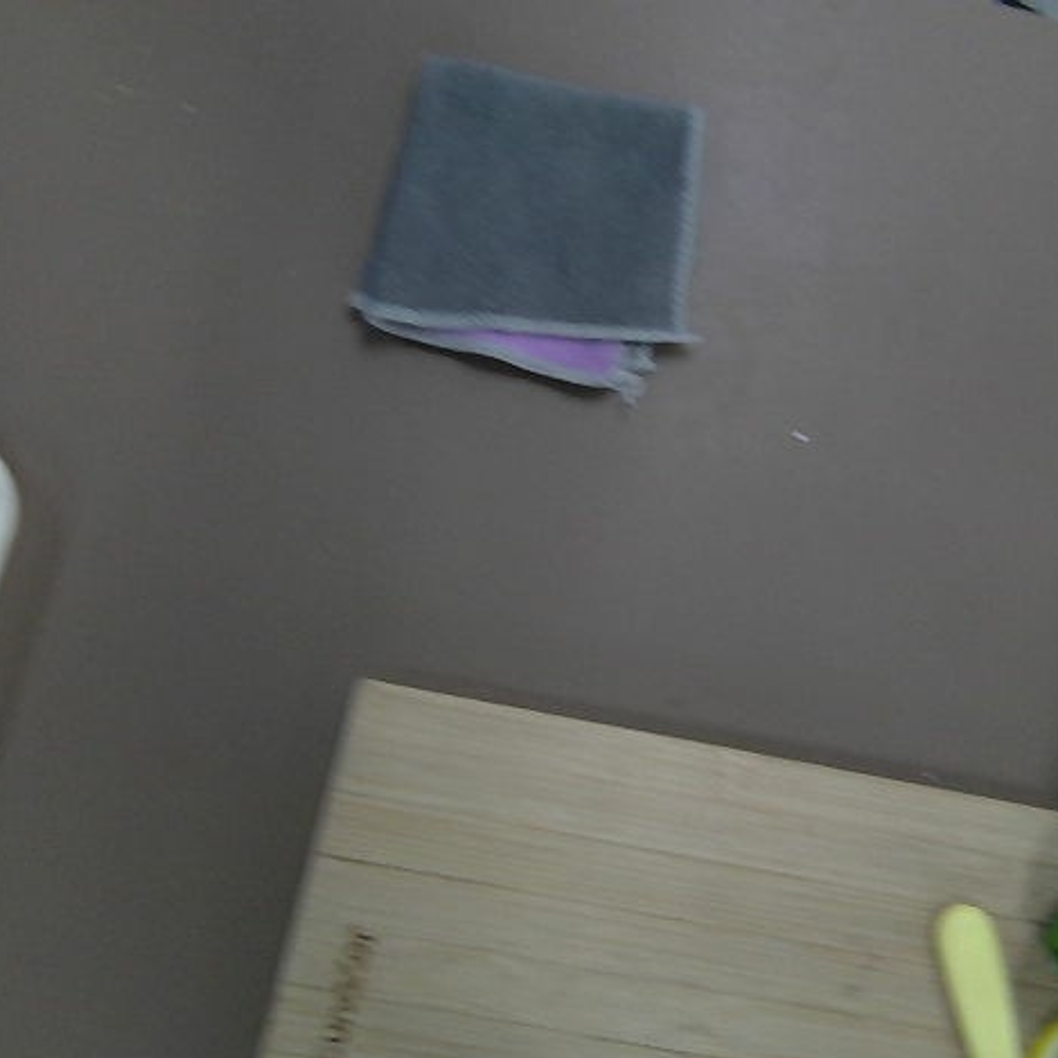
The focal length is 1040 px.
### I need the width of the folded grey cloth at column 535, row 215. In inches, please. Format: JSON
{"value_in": 5.0}

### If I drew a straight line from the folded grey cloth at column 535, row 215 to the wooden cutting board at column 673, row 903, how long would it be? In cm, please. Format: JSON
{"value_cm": 27.8}

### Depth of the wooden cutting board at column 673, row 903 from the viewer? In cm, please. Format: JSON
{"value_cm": 38.3}

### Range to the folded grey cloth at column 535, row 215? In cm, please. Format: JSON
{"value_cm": 43.3}

